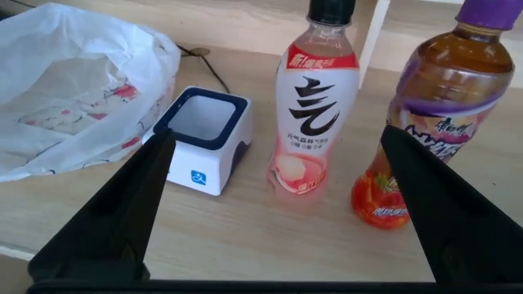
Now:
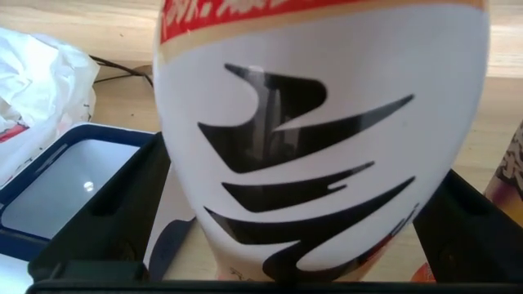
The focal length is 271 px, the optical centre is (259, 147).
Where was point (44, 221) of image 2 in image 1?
[189, 130]
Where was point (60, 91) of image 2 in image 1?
[162, 66]
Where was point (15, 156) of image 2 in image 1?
[148, 102]
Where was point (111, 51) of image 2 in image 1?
[173, 34]
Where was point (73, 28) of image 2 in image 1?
[147, 15]
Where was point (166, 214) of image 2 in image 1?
[240, 135]
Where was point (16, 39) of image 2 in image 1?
[126, 27]
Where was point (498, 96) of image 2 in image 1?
hidden
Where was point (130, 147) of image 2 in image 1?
[220, 101]
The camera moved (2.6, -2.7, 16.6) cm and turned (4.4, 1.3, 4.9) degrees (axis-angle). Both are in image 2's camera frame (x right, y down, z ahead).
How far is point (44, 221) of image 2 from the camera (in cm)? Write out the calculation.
In image 1: (189, 130)
Lens distortion: small
Without the rotation = (189, 130) rotated by (-4.4, -1.3, -4.9) degrees = (182, 157)
Parallax in x = 182 - 44 = 138 px
Pixels from centre = 182 - 259 = -77 px
Depth = (focal length · move right - pixels from centre · move ahead) / parallax = (271 · 2.6 - (-77) · 16.6) / 138 = (704.6 - (-1278.2)) / 138 = 1982.8 / 138 = 14.4 cm
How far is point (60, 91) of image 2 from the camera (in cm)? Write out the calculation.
In image 1: (162, 66)
Lens distortion: small
Without the rotation = (162, 66) rotated by (-4.4, -1.3, -4.9) degrees = (151, 96)
Parallax in x = 151 - 60 = 91 px
Pixels from centre = 151 - 259 = -108 px
Depth = (focal length · move right - pixels from centre · move ahead) / parallax = (271 · 2.6 - (-108) · 16.6) / 91 = (704.6 - (-1792.8)) / 91 = 2497.4 / 91 = 27.4 cm
